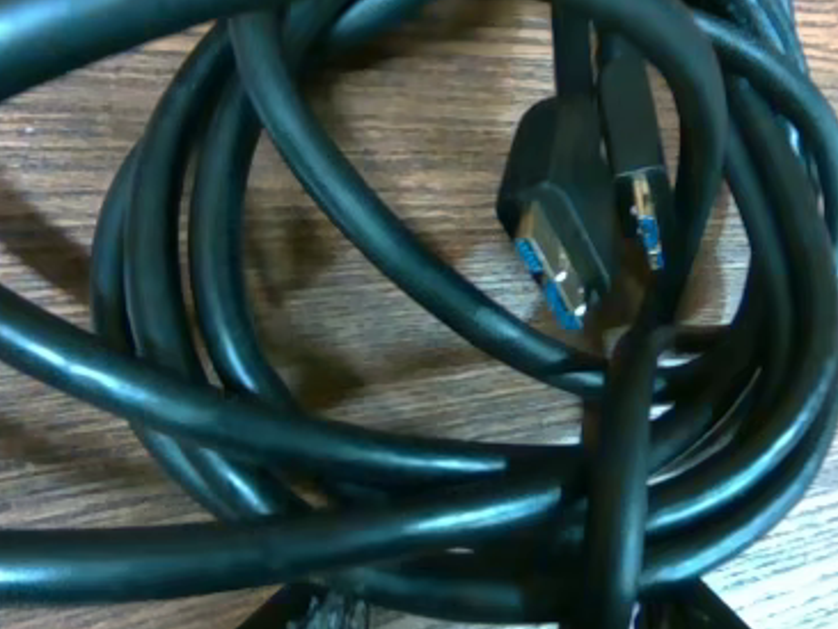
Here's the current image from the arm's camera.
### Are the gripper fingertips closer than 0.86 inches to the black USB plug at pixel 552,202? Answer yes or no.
no

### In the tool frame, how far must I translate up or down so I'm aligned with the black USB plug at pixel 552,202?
1.7 inches up

